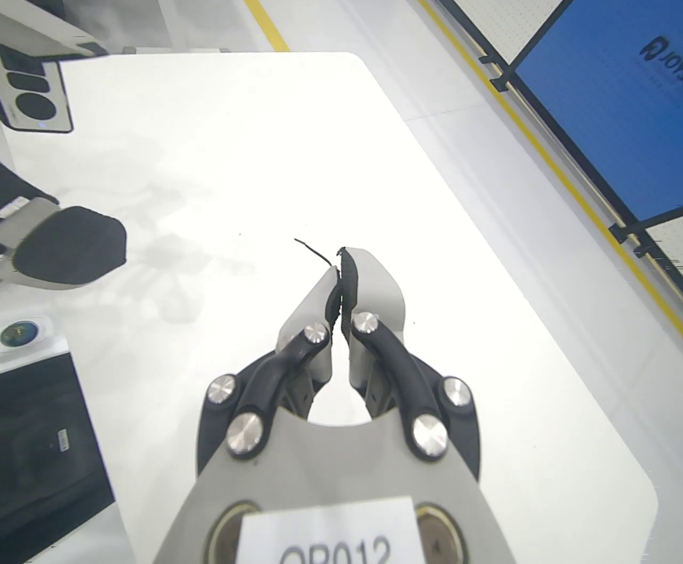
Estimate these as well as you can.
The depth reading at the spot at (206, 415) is 0.064 m.
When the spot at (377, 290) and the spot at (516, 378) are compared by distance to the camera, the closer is the spot at (377, 290).
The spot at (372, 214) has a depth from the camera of 0.394 m.
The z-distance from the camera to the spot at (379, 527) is 0.043 m.
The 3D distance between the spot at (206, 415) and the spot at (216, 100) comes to 0.472 m.
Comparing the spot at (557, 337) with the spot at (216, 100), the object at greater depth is the spot at (557, 337).
